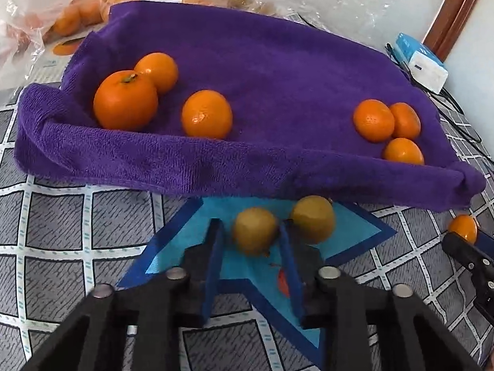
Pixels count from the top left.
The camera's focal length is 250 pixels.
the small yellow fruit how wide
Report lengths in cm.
I'd estimate 2.2 cm.
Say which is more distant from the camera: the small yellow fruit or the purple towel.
Farther: the purple towel
